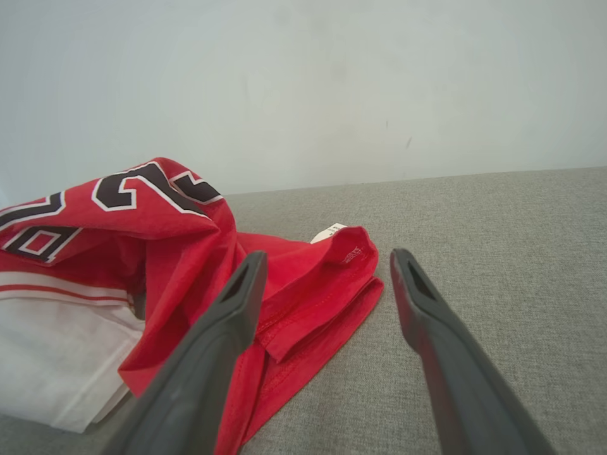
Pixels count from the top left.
> Could you figure out which of point (300, 56) and point (98, 68) is farther away?
Point (98, 68) is further.
> How far off is point (232, 335) from whoever took this picture?
Estimated at 8 centimeters.
> Say how far point (19, 189) is from point (232, 335).
Straight line: 110 centimeters.
> For my depth test, please say which of point (19, 265) and point (404, 394) is the farther object.
My answer is point (19, 265).
> Is point (454, 19) or point (19, 189) the nearer one?
Point (454, 19), by the look of it.
